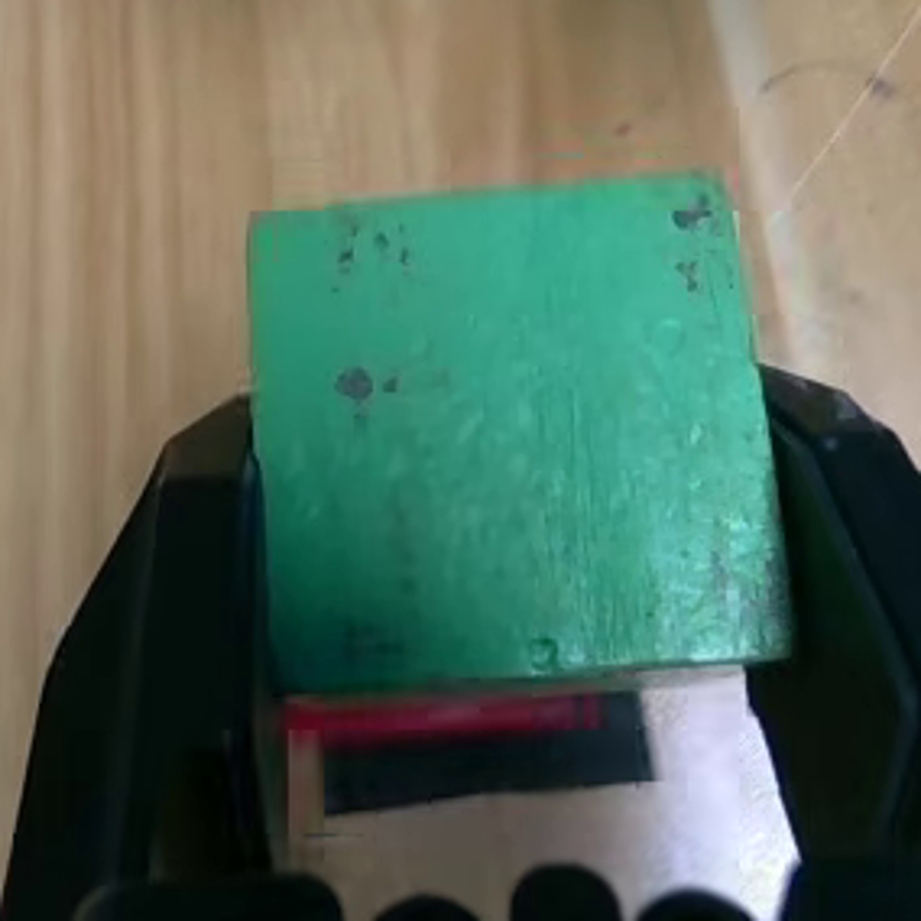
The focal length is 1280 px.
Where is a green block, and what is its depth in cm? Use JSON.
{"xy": [514, 445], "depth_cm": 10.2}
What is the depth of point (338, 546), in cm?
10.1
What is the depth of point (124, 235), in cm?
23.4
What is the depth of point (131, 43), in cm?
24.8
